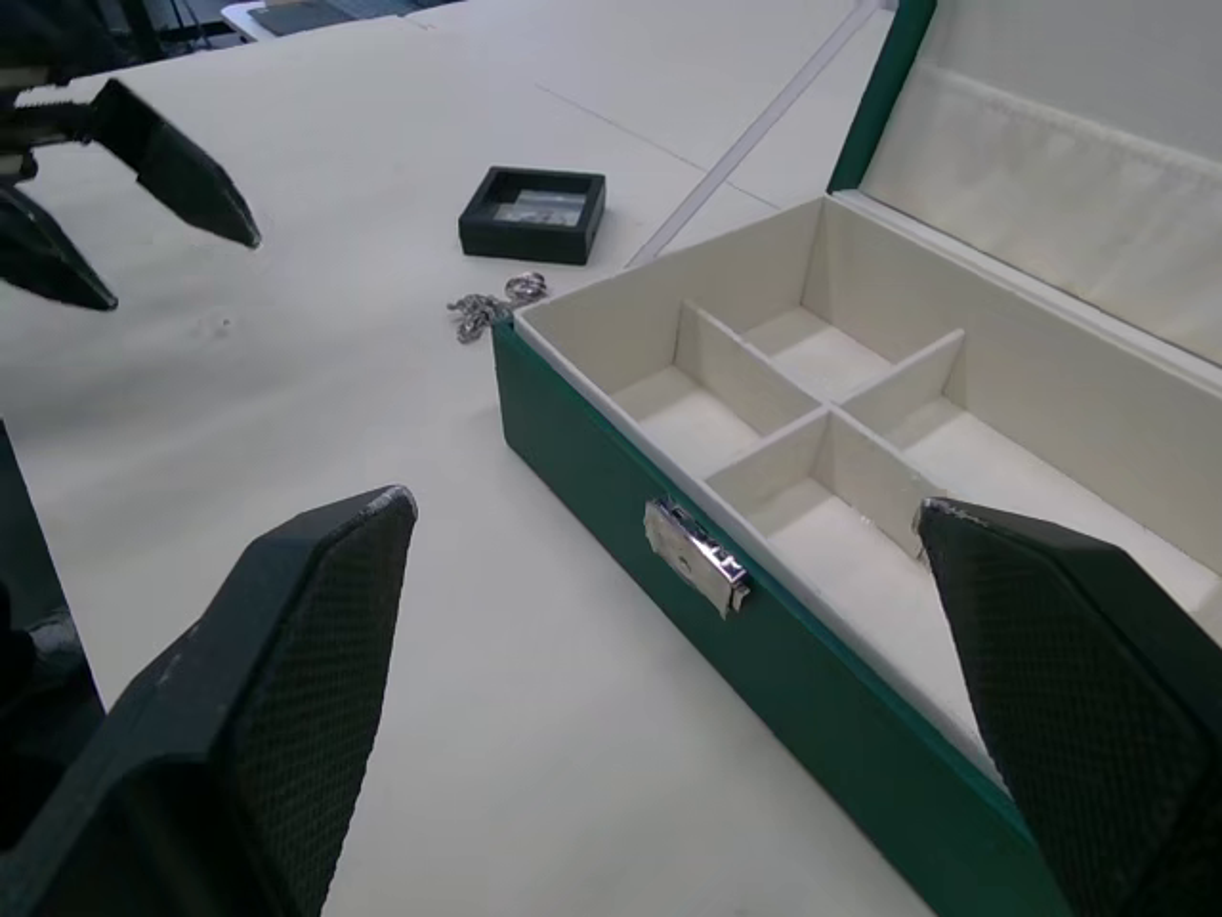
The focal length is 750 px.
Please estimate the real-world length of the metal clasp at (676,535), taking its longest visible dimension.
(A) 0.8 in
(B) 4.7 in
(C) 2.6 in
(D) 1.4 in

D

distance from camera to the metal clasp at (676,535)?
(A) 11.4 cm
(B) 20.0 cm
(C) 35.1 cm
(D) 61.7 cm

B

